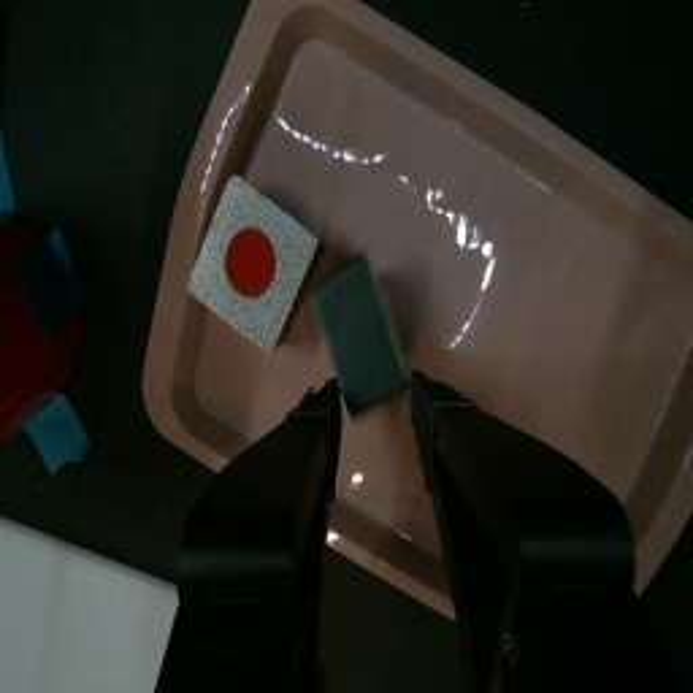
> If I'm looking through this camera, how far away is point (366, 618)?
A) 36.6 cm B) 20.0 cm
B)
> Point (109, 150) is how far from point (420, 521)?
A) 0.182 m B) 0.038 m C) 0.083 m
A)
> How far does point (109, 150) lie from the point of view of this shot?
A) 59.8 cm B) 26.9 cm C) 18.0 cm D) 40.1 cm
C)
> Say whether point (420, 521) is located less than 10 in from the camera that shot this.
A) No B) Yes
B)
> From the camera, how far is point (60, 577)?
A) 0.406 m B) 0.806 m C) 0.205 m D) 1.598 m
C)
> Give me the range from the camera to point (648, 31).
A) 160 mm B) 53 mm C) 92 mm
A)
